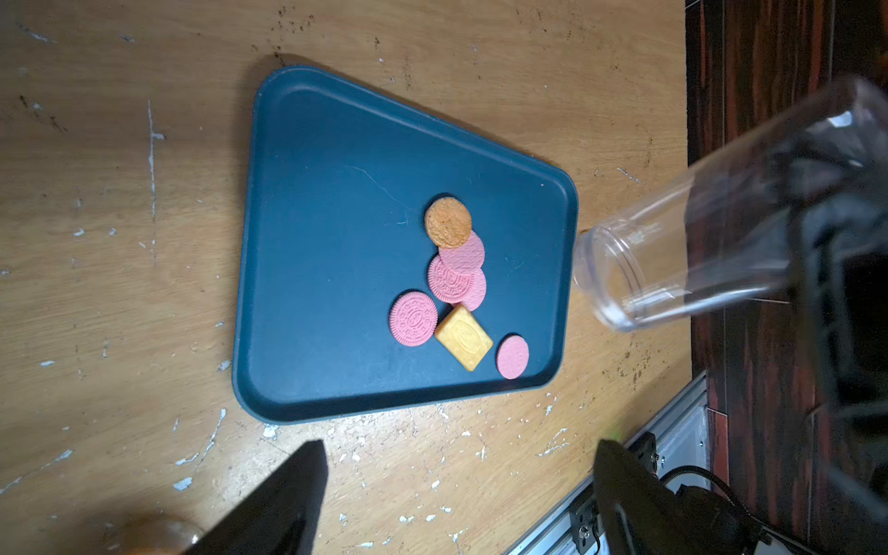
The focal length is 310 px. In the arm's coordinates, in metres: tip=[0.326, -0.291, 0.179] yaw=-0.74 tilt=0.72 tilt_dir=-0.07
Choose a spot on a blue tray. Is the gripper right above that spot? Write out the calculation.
Blue tray: at (353, 160)
Spot straight below the gripper: (329, 346)
Error right in the picture: about 0.018 m
Error up in the picture: about 0.127 m
Picture right, in the arm's axes = (cos(yaw), sin(yaw)) = (cos(-0.74), sin(-0.74)) = (0.738, -0.674)
Picture up, in the arm's axes = (-sin(yaw), cos(yaw)) = (0.674, 0.738)
Move = error right * picture right + error up * picture up = 0.018 * (0.738, -0.674) + 0.127 * (0.674, 0.738) = (0.099, 0.082) m
New position = tip + move = (0.326, -0.291) + (0.099, 0.082) = (0.425, -0.209) m
Distance to move = sqrt(0.099^2 + 0.082^2) = 0.129 m
Lined up (within 0.02 m)? 0.129 >= 0.02, so no
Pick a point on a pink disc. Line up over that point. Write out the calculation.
Pink disc: at (411, 317)
Spot straight below the gripper: (329, 346)
Error right in the picture: about 0.064 m
Error up in the picture: about 0.015 m
Picture right, in the arm's axes = (cos(yaw), sin(yaw)) = (cos(-0.74), sin(-0.74)) = (0.738, -0.674)
Picture up, in the arm's axes = (-sin(yaw), cos(yaw)) = (0.674, 0.738)
Move = error right * picture right + error up * picture up = 0.064 * (0.738, -0.674) + 0.015 * (0.674, 0.738) = (0.057, -0.032) m
New position = tip + move = (0.326, -0.291) + (0.057, -0.032) = (0.383, -0.323) m
Distance to move = sqrt(0.057^2 + (-0.032)^2) = 0.065 m
Lined up already (within 0.02 m)? 0.065 >= 0.02, so no
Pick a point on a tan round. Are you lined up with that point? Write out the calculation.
Tan round: at (448, 218)
Spot straight below the gripper: (329, 346)
Error right in the picture: about 0.097 m
Error up in the picture: about 0.093 m
Picture right, in the arm's axes = (cos(yaw), sin(yaw)) = (cos(-0.74), sin(-0.74)) = (0.738, -0.674)
Picture up, in the arm's axes = (-sin(yaw), cos(yaw)) = (0.674, 0.738)
Move = error right * picture right + error up * picture up = 0.097 * (0.738, -0.674) + 0.093 * (0.674, 0.738) = (0.134, 0.003) m
New position = tip + move = (0.326, -0.291) + (0.134, 0.003) = (0.460, -0.288) m
Distance to move = sqrt(0.134^2 + 0.003^2) = 0.134 m
Lined up (within 0.02 m)? 0.134 >= 0.02, so no
